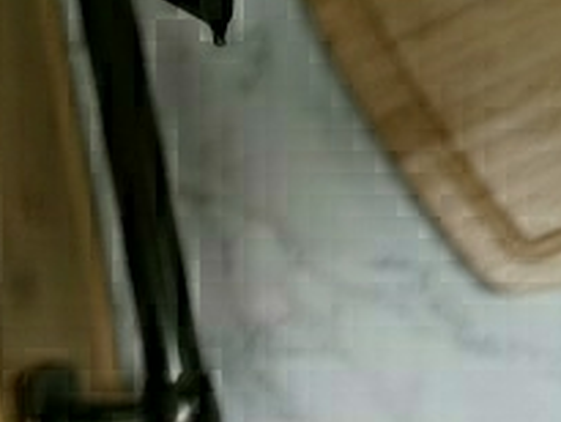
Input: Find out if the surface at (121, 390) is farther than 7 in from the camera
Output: Yes.
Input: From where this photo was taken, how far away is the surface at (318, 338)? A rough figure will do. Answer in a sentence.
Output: It's roughly 15 in from the lens.
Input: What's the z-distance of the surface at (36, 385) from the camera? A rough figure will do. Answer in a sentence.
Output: The depth is 11 in.
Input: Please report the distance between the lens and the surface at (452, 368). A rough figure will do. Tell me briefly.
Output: Maybe 15 in.
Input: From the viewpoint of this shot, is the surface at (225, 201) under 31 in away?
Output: Yes.
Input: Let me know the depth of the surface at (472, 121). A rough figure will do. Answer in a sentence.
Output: It's about 14 in away.
